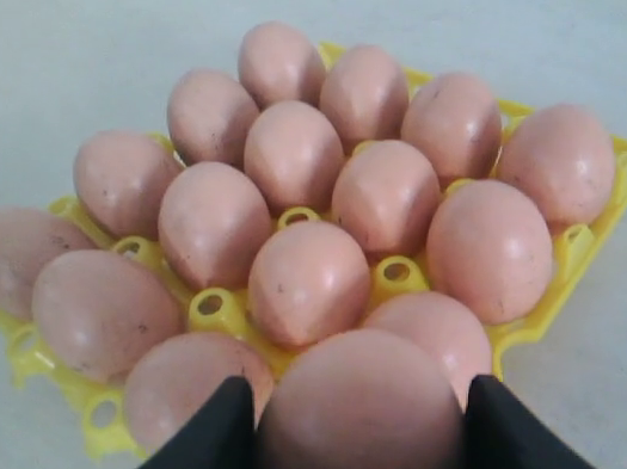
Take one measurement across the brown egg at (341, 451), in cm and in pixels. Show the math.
True size ~ 3.7 cm
Edges: (254, 451), (462, 451)
Apparent size = 462 - 254 = 208 px
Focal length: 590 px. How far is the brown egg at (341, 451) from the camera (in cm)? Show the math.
Distance = focal length * true size / apparent size = 590 * 3.7 / 208 = 10.5 cm
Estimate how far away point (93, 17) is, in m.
0.477
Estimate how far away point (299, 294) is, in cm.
18.8
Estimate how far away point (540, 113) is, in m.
0.232
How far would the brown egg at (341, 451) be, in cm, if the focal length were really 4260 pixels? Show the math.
Distance = focal length * true size / apparent size = 4260 * 3.7 / 208 = 75.8 cm
